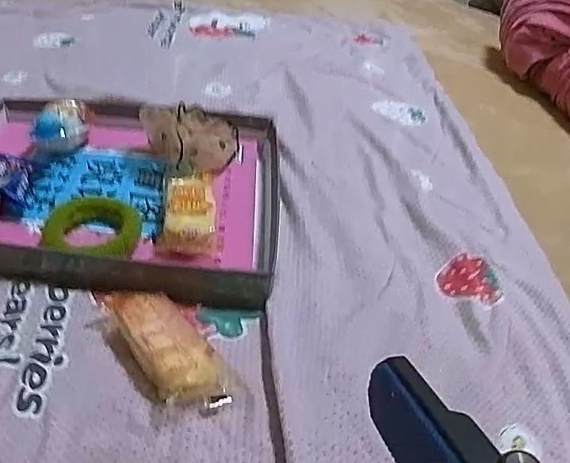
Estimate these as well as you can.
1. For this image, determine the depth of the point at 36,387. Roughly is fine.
About 10 inches
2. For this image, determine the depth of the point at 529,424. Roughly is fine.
About 11 inches
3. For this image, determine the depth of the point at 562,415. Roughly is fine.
About 11 inches
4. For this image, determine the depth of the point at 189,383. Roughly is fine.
About 10 inches
